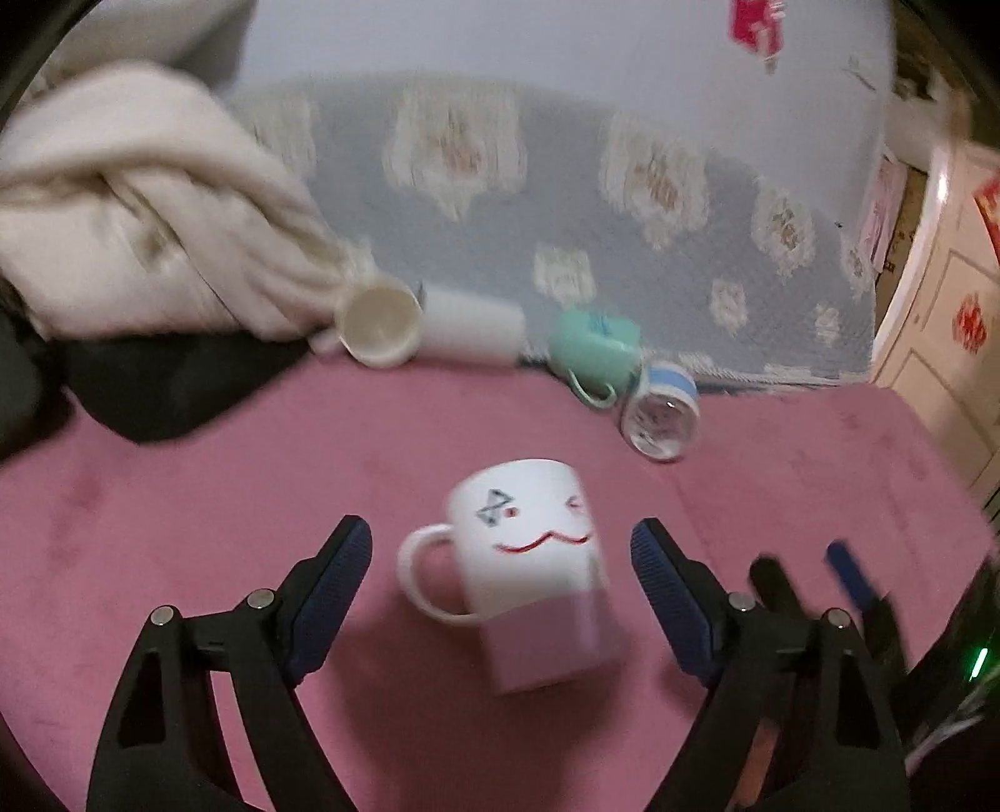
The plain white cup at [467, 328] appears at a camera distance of 14 inches.
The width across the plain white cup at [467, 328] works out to 3 inches.
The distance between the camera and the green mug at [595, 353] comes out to 15 inches.
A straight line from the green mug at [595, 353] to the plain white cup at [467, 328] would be 5 inches long.
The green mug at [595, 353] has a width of 4 inches.
